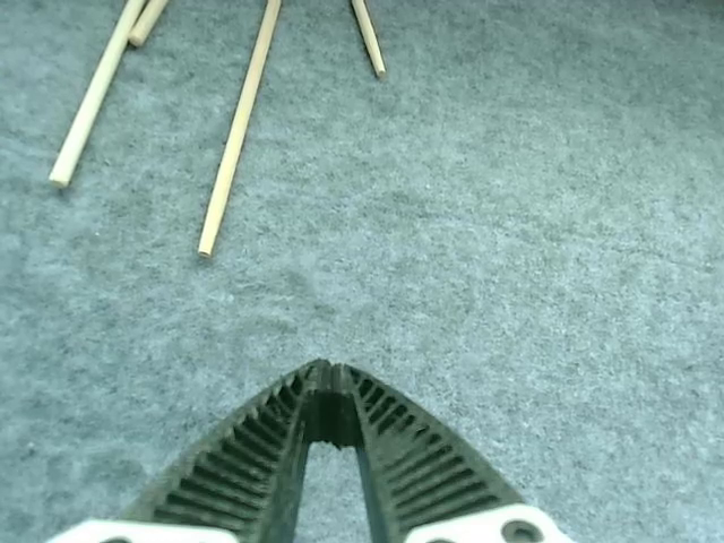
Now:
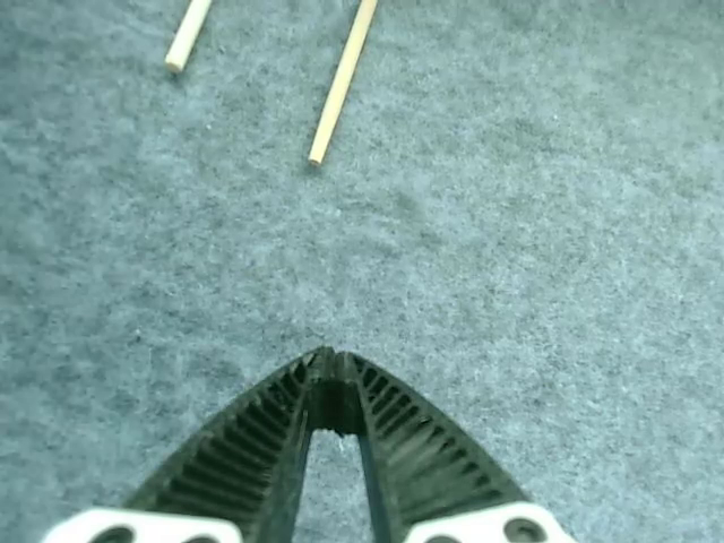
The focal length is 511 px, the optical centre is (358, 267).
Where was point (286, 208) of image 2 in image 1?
[180, 300]
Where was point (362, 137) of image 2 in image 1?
[249, 225]
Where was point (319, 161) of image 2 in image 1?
[209, 252]
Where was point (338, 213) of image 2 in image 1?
[231, 298]
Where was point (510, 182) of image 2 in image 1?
[394, 248]
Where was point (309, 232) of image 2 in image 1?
[204, 320]
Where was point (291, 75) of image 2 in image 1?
[176, 177]
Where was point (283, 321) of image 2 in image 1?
[184, 411]
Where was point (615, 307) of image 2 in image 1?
[505, 348]
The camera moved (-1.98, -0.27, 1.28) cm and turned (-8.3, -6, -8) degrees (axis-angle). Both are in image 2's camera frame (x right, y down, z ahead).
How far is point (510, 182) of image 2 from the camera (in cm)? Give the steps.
In image 1: (394, 248)
Lens distortion: small
Corrected for the turn = (394, 248) rotated by (8.3, 6, 8) degrees = (457, 182)
Shift in x = 457 − 510 = -53 px
Pixels from centre = 457 − 358 = 99 px
Depth = (focal length × move right − pixels from centre × move ahead) ÷ shift = (511 × (-1.98) − 99 × 1.28) ÷ (-53) = (-1011.78 − 126.72) ÷ (-53) = -1138.5 ÷ (-53) = 21.5 cm
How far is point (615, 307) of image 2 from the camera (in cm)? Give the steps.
In image 1: (505, 348)
Lens distortion: small
Corrected for the turn = (505, 348) rotated by (8.3, 6, 8) degrees = (554, 299)
Shift in x = 554 − 615 = -61 px
Pixels from centre = 554 − 358 = 196 px
Depth = (focal length × move right − pixels from centre × move ahead) ÷ shift = (511 × (-1.98) − 196 × 1.28) ÷ (-61) = (-1011.78 − 250.88) ÷ (-61) = -1262.66 ÷ (-61) = 20.7 cm
